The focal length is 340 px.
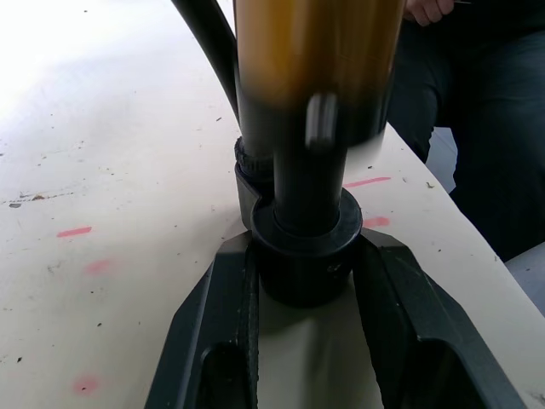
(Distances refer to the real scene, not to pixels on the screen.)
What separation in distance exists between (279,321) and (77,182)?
0.325 ft

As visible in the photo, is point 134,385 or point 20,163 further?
point 20,163

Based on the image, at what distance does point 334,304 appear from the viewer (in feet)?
0.31

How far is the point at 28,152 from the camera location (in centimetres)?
14.8

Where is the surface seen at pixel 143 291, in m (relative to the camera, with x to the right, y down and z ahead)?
(-0.038, 0.026, 0.099)

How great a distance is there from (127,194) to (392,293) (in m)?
0.10

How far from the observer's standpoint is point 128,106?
172 millimetres

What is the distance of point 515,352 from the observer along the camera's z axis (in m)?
0.08

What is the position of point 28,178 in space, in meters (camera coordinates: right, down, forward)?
(-0.100, -0.010, 0.136)

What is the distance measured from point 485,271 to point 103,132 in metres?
0.17

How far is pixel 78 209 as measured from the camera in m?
0.12

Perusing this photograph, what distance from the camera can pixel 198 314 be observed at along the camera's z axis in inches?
2.54

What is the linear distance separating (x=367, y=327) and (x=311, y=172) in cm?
4.1

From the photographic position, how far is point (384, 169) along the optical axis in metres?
0.13

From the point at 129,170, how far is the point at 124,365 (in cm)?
7.9

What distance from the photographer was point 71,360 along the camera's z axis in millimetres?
86

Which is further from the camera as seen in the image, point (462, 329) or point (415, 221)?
point (415, 221)

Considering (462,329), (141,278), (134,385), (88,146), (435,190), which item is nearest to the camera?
(462,329)

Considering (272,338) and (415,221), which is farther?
(415,221)

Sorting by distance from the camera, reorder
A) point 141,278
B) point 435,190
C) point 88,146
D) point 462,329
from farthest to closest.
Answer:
point 88,146 > point 435,190 > point 141,278 > point 462,329

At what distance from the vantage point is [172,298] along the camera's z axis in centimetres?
9.7

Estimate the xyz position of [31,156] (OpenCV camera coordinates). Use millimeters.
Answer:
(-106, -20, 146)

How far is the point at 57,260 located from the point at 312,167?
9.2 centimetres
